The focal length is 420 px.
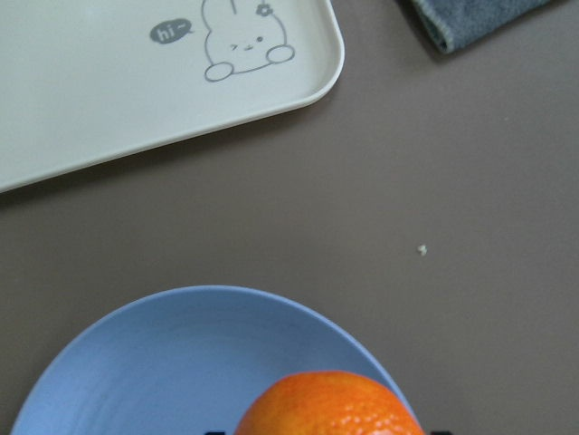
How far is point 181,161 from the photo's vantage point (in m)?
0.266

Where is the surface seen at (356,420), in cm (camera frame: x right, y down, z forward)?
(2.0, 6.3, 12.9)

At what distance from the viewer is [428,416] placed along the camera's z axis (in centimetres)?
23.3

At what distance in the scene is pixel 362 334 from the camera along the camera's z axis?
0.242 m

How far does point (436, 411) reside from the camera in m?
0.233

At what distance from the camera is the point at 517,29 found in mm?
263

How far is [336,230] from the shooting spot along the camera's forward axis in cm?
25.2

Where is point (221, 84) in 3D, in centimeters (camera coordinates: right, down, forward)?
(-4.5, -8.5, 27.0)

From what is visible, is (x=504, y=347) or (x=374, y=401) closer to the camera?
(x=374, y=401)

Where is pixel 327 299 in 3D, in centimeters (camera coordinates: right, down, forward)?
(2.2, 4.9, 24.6)

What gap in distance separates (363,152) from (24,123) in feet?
0.727

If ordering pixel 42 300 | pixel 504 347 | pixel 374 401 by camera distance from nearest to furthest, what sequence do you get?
pixel 374 401 → pixel 504 347 → pixel 42 300

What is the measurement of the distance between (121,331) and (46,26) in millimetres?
214

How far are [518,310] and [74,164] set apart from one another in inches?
10.87

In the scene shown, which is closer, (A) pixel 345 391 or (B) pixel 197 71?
(A) pixel 345 391

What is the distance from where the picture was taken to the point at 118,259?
0.259 meters

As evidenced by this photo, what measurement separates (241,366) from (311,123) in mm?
151

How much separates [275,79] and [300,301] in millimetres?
140

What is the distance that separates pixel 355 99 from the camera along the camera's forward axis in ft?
0.864

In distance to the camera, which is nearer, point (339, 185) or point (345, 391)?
point (345, 391)

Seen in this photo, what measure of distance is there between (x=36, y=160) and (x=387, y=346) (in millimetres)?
247

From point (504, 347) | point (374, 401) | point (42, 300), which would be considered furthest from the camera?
point (42, 300)

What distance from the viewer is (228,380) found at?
9.40 inches
